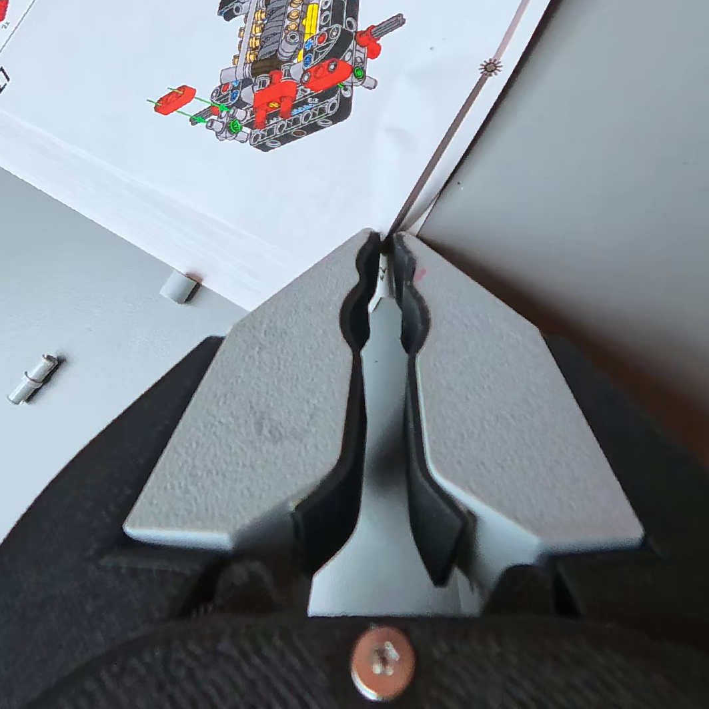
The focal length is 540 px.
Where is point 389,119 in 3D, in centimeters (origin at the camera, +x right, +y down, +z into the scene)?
(1.1, -7.2, 15.4)

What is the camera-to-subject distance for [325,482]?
0.241 feet

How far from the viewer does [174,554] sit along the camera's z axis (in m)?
0.068

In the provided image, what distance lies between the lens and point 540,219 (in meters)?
0.143

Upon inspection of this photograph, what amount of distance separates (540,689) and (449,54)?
15.8 centimetres

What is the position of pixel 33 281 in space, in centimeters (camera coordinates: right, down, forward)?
(-10.2, -2.5, 17.7)

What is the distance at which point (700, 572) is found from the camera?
62 millimetres

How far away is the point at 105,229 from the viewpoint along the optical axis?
173 mm

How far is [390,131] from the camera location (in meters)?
0.154

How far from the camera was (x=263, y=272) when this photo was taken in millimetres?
159

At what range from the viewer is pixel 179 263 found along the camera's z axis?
0.166 m

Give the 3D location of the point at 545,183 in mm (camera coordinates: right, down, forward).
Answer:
(55, -49, 144)

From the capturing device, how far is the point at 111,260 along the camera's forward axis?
0.171 meters
